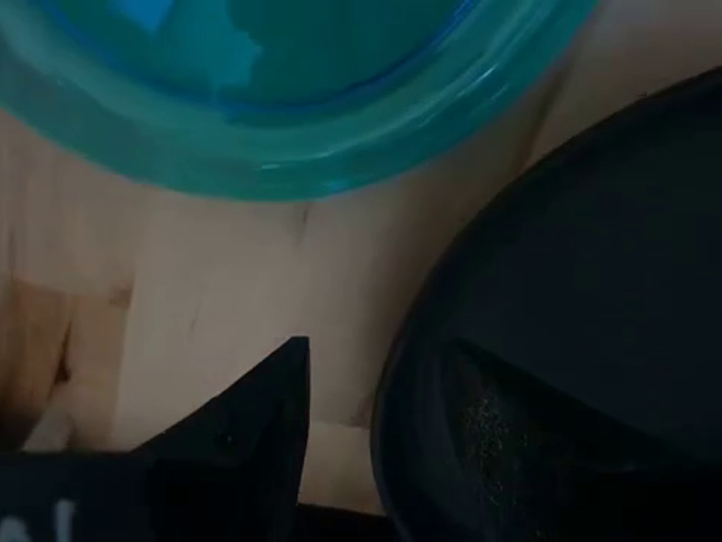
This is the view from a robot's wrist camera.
<question>What distance is the point at 110,109 from the camera at, in inches?</question>
<answer>roughly 4.7 in</answer>
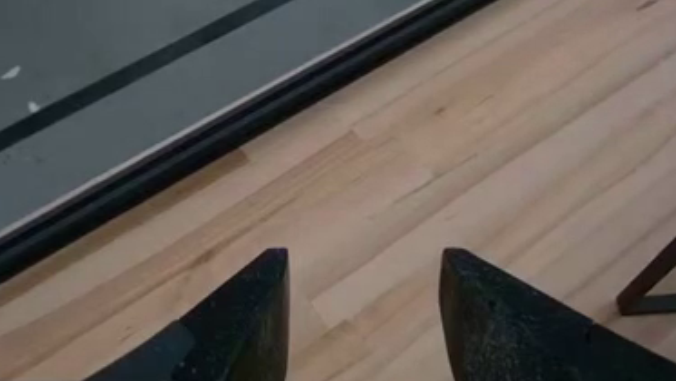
<question>What distance is the point at 432,263 from the camera at, in inches?</question>
<answer>roughly 15.2 in</answer>
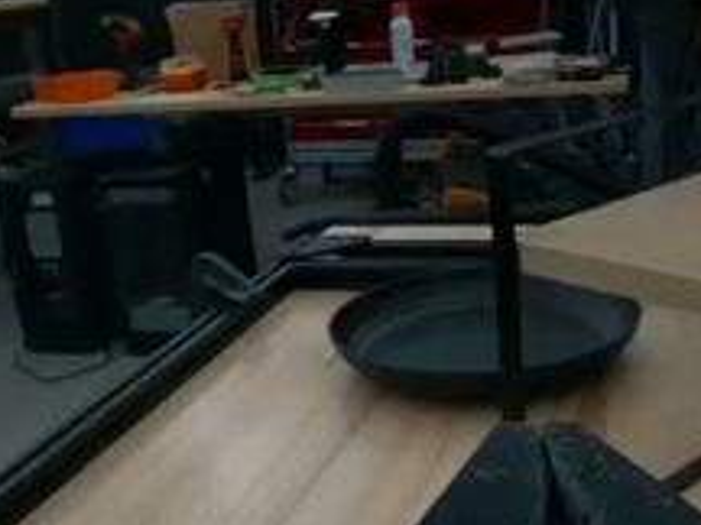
<question>What distance is the point at 196,209 from the camera at, in inches?</question>
<answer>roughly 125.8 in</answer>
